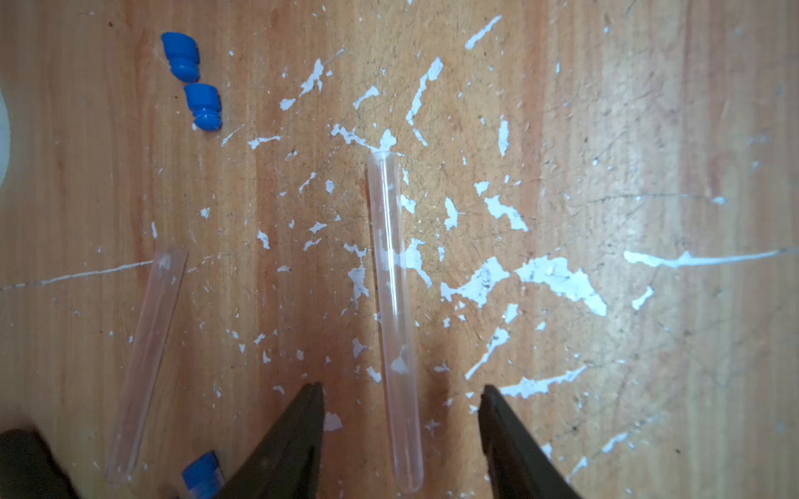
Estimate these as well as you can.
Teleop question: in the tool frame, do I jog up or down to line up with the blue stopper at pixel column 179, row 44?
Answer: Up.
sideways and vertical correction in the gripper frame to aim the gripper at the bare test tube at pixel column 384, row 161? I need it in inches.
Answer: Left: 0.4 inches; up: 2.3 inches.
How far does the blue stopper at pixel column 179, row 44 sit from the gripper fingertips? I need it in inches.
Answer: 8.3 inches.
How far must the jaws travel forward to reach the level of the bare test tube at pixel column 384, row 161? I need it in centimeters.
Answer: 8.1 centimeters.
